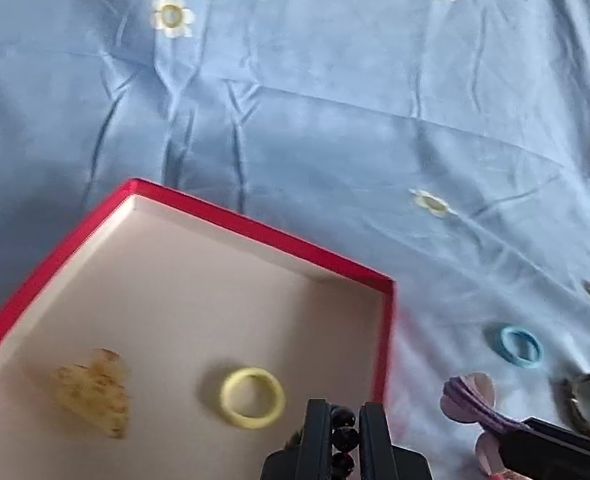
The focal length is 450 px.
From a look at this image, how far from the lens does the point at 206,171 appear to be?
1.273 feet

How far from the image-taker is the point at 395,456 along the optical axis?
0.300ft

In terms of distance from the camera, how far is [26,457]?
0.17 metres

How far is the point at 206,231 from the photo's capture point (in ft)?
1.08

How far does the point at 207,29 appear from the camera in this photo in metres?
0.41

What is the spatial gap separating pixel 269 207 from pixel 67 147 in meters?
0.20

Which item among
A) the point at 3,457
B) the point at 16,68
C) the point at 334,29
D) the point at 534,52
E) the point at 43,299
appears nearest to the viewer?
the point at 3,457

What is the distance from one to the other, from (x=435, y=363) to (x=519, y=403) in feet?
0.24

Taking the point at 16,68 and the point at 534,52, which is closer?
the point at 16,68

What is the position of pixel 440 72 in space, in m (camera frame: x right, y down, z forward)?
(0.169, -0.207, 0.494)

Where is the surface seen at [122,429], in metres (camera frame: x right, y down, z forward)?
(-0.091, 0.093, 0.202)

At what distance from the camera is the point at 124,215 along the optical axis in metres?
0.32

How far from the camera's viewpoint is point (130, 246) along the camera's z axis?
11.89 inches

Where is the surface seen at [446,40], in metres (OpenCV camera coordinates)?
(0.178, -0.253, 0.490)

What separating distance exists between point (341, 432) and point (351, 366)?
0.538 ft

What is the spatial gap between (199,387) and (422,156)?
36.0cm

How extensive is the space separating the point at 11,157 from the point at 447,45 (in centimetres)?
49.4

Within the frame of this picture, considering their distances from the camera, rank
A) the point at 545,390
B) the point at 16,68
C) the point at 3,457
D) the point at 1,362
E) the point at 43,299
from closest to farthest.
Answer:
1. the point at 3,457
2. the point at 1,362
3. the point at 43,299
4. the point at 545,390
5. the point at 16,68

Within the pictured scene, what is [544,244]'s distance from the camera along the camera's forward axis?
454mm

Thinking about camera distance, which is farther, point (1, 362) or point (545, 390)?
point (545, 390)

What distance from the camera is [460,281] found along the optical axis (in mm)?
350

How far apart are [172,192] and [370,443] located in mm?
266

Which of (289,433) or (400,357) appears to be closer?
(289,433)
